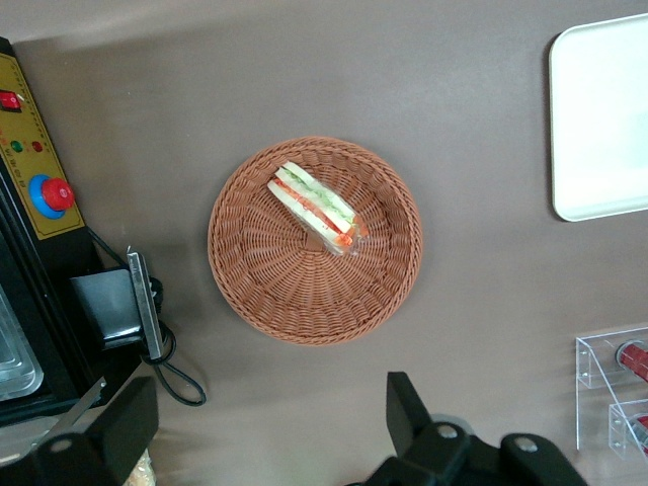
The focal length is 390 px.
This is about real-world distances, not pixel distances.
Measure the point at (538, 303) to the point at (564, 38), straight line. 38.3 centimeters.
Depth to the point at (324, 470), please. 70.1 centimeters.
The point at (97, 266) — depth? 59.1 centimeters.
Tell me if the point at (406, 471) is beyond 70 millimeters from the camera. Yes.
